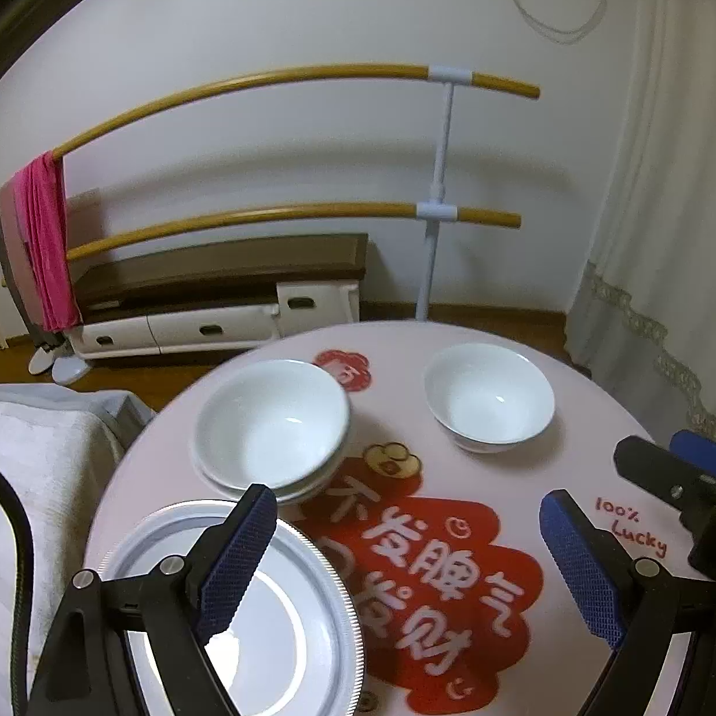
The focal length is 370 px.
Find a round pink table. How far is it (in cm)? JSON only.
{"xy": [590, 444], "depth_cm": 37.4}
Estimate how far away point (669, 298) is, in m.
0.928
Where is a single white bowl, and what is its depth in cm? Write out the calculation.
Position in the image: (490, 397)
Opposite edges: (434, 415), (542, 373)
Apparent size = √((542 - 434)² + (415 - 373)²) = 116 px
True size ≈ 11.7 cm
Distance = focal length · true size / apparent size = 370 · 11.7 / 116 = 37.3 cm
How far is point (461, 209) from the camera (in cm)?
105.7
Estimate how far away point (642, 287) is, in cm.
105.3
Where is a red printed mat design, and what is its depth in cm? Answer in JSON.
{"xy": [434, 580], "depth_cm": 27.1}
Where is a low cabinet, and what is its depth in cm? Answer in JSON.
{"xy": [213, 300], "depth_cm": 125.3}
